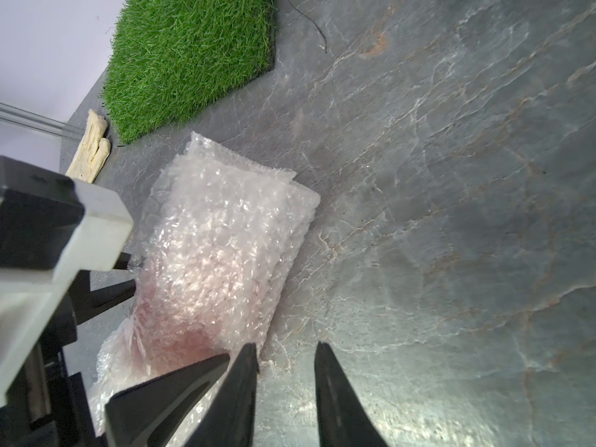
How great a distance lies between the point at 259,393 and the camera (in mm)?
210

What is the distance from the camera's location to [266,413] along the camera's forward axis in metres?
0.20

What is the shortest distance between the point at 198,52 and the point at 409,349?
12.47 inches

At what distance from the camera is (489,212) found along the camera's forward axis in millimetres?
142

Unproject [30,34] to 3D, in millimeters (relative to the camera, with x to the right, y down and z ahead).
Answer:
(-511, -336, 436)

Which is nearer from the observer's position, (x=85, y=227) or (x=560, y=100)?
(x=85, y=227)

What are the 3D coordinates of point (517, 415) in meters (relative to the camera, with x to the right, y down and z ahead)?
(0.106, 0.087, 0.130)

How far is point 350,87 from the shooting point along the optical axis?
191 mm

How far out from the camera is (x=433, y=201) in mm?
156

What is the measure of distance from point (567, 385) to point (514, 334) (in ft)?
0.08

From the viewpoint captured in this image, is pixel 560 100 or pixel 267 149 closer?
pixel 560 100

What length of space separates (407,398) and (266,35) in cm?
28.7

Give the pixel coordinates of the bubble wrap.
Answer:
[226,231]

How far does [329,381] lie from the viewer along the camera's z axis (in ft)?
0.25

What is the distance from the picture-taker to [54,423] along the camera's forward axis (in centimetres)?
10.7

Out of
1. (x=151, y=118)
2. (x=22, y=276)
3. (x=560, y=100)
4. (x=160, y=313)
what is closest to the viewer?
(x=22, y=276)

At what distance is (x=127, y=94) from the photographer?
0.33m

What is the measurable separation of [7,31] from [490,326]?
2.626ft
